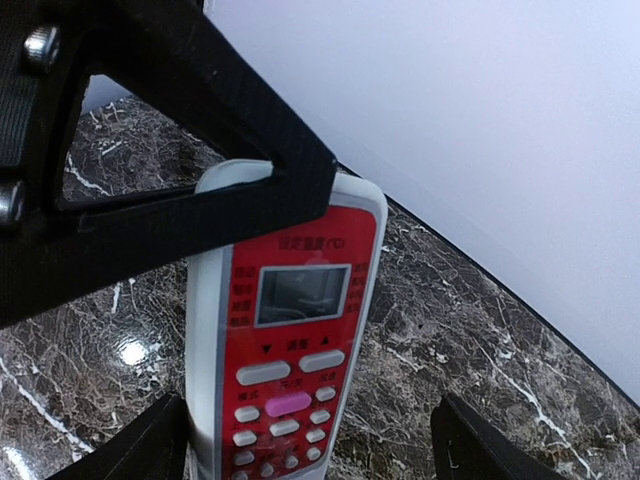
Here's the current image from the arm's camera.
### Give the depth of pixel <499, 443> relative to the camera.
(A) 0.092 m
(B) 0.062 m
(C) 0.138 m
B

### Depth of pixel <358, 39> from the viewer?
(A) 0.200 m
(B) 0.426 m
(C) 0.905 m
B

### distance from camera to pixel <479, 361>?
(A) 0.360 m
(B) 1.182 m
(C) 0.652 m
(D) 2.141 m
A

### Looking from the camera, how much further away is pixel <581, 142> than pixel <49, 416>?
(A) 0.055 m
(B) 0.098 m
B

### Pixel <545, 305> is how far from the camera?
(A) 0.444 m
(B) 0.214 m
A

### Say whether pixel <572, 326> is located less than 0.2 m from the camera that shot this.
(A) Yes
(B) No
B

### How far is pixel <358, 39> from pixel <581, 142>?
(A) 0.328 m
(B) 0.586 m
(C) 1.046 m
A

